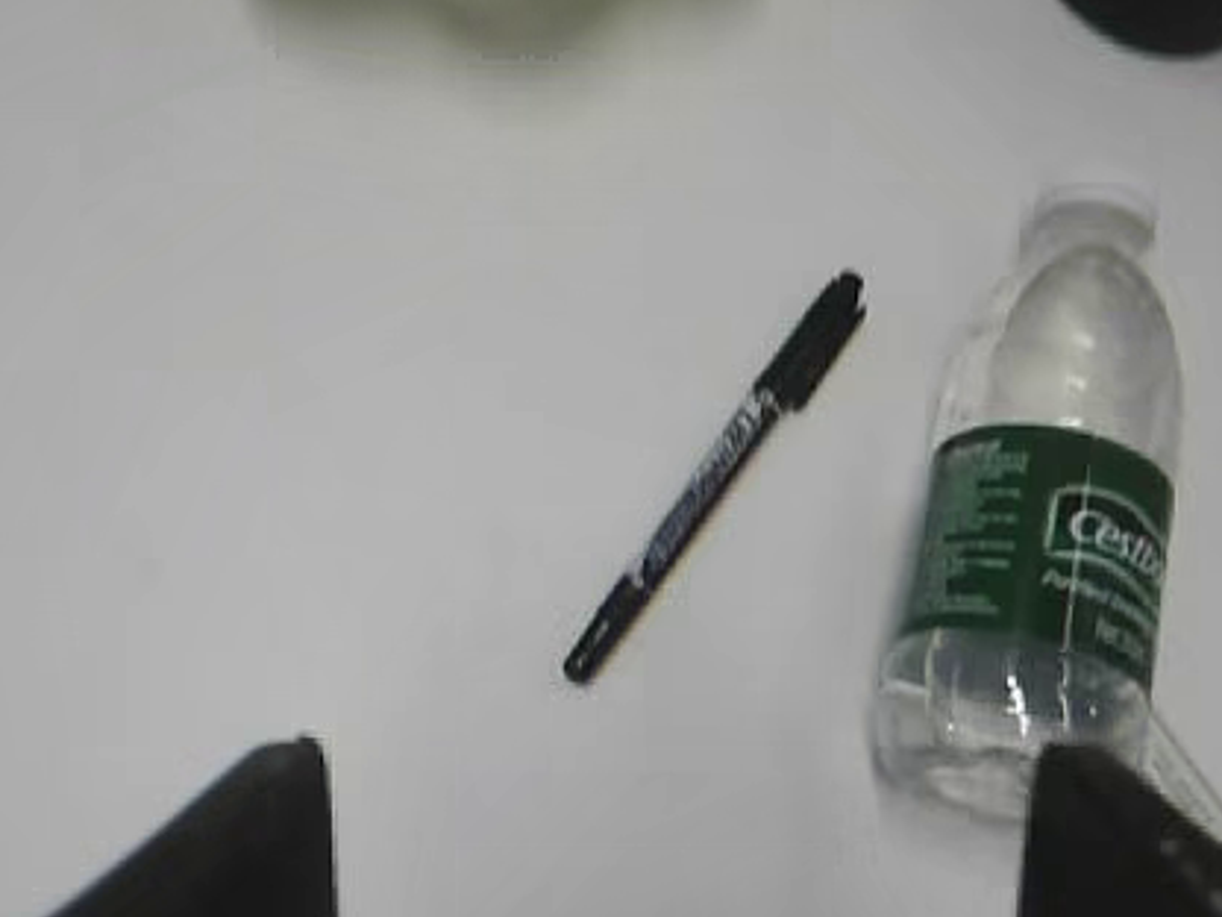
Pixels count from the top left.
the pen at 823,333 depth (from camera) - 402 mm
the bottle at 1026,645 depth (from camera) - 319 mm
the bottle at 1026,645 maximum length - 168 mm
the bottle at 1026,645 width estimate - 55 mm
